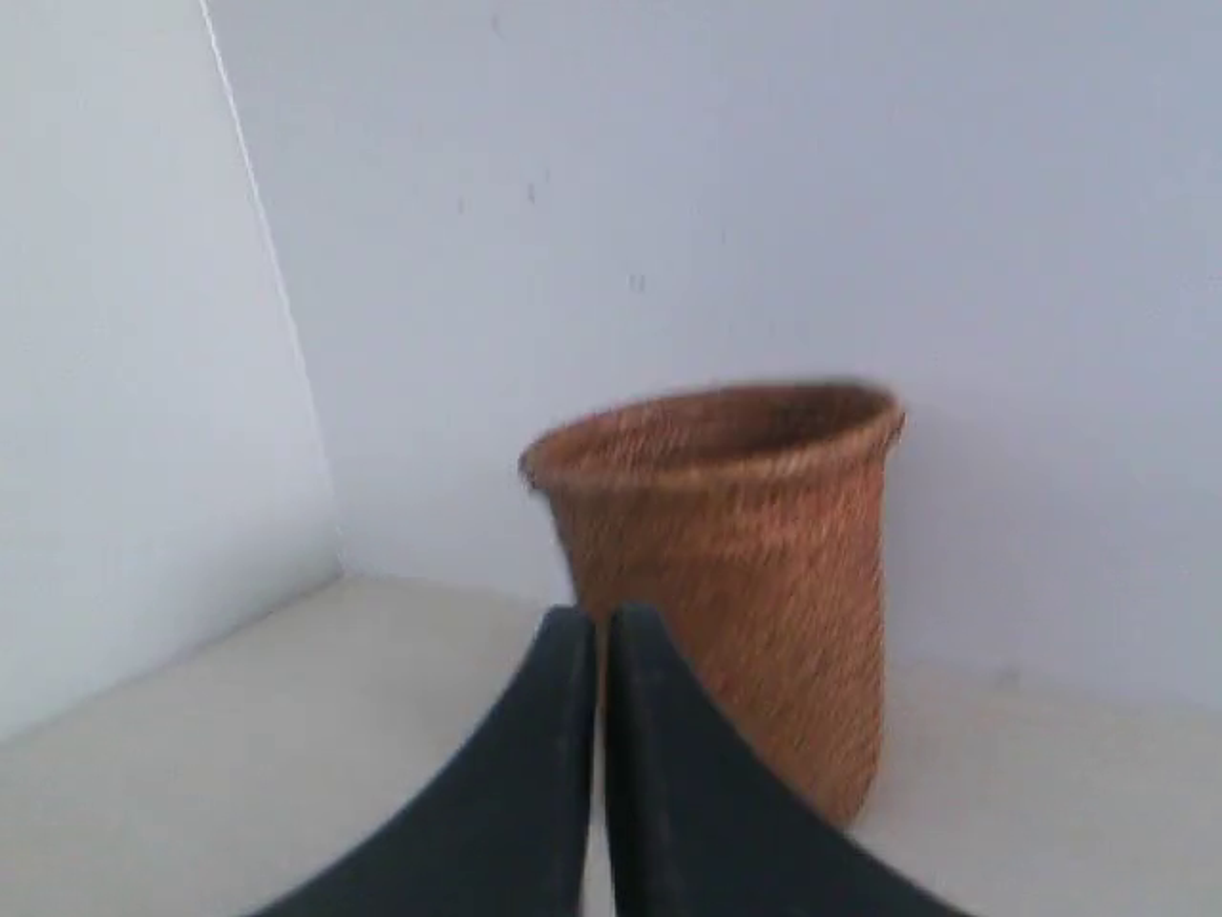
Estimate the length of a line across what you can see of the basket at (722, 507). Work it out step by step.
Physical size: about 19.8 cm
Edge pixels: (575, 584), (881, 605)
Size in pixels = sqrt((881 - 575)^2 + (605 - 584)^2) = 307 px
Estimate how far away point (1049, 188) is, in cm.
61.7
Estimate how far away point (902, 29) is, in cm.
64.0
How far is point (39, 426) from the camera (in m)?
0.942
